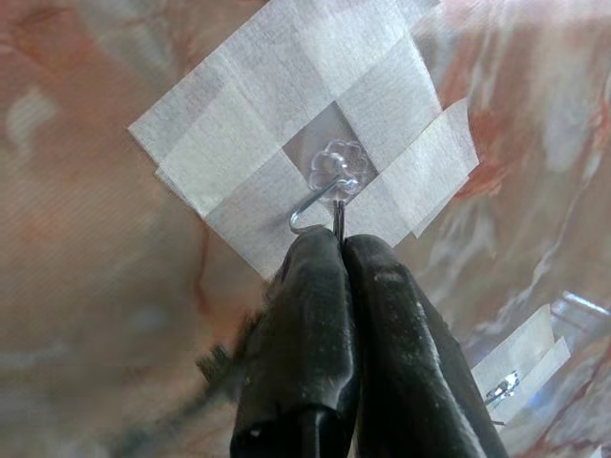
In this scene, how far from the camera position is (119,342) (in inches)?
4.99

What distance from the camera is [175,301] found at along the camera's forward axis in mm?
130

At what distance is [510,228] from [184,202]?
157 mm

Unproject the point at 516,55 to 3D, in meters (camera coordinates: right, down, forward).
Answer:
(0.085, -0.068, 0.153)

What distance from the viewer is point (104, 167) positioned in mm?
105

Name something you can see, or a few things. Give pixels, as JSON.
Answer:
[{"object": "clear hook", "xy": [334, 172]}]

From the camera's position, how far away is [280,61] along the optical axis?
114 millimetres

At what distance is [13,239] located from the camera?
102mm

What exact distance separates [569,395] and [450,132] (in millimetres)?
271

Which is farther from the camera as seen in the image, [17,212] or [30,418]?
[30,418]

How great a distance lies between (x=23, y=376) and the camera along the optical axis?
0.387 ft

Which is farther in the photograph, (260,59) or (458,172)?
(458,172)

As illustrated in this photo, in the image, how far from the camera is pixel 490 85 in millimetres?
153

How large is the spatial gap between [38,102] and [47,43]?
14mm

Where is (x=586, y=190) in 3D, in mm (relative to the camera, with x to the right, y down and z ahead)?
(154, -19, 208)

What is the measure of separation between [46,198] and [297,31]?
3.29 inches

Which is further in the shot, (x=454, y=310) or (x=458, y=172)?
(x=454, y=310)

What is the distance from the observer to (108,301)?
0.12 m
